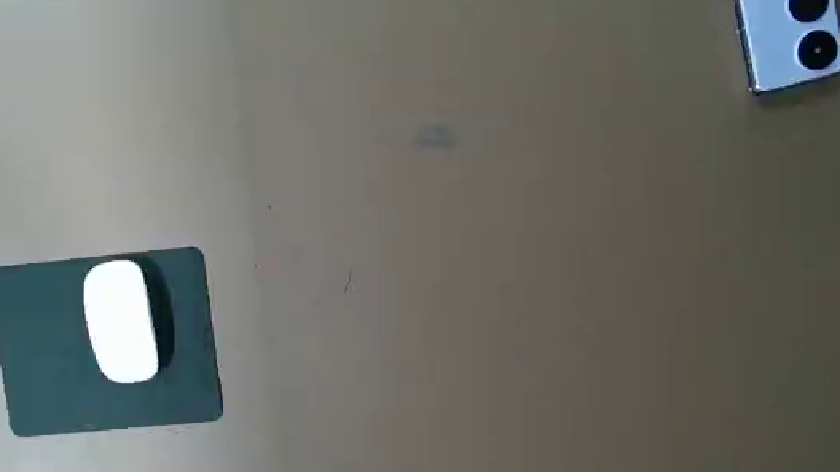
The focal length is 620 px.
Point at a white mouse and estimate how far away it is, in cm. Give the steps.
Location: (118, 308)
Edges: (109, 262), (129, 383)
Size in pixels = sqrt((129 - 109)**2 + (383 - 262)**2) = 123 px
Physical size ~ 11.3 cm
Depth = focal length * physical size / size in pixels = 620 * 11.3 / 123 = 57.0 cm
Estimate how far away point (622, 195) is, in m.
0.550
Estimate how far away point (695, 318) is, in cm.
55.7
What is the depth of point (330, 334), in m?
0.572
